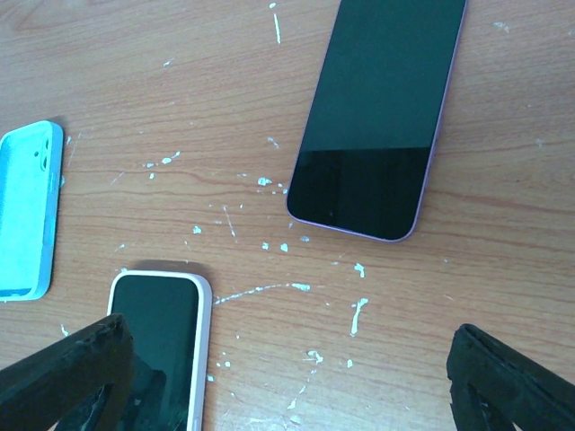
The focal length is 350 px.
Would the light blue case at (30, 148) get closer to the centre if the camera's view shifted right?
no
With pixel x increasing to the right, is the image centre's x minus the light blue case at (30, 148)'s x-coordinate positive or negative?
positive
